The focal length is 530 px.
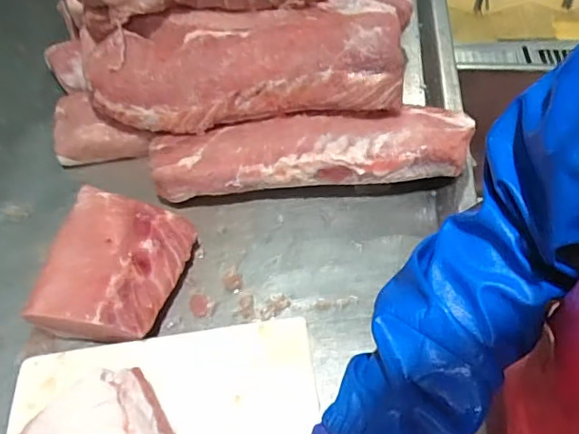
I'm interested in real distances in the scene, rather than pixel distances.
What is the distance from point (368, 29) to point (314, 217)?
0.246 metres

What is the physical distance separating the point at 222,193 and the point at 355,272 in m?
0.202

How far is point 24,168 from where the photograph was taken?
30.04 inches

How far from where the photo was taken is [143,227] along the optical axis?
630 millimetres

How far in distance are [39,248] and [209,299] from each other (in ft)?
0.759

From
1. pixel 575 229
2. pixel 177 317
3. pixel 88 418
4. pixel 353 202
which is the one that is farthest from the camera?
pixel 353 202

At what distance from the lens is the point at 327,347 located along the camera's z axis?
575 millimetres

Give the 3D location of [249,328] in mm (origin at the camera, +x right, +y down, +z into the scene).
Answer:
(-43, 120, 573)

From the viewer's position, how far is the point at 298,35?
0.682 m

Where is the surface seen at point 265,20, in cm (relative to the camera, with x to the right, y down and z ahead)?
(-3.4, -27.5, 74.7)

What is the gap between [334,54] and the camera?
66.4 cm

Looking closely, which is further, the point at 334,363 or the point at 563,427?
the point at 334,363

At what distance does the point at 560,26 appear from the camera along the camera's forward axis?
2.068 m

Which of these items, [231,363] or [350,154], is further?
[350,154]

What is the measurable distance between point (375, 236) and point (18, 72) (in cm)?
66.4

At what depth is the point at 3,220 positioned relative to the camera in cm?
71.2

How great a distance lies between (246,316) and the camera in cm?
60.9

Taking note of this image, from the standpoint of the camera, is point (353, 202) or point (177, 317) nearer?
point (177, 317)

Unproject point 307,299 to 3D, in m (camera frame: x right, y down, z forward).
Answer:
(0.021, 0.096, 0.619)

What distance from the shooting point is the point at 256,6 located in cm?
75.1

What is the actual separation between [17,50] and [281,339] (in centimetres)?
74.5

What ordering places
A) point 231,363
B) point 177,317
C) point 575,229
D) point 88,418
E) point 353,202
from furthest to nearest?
point 353,202 → point 177,317 → point 231,363 → point 88,418 → point 575,229
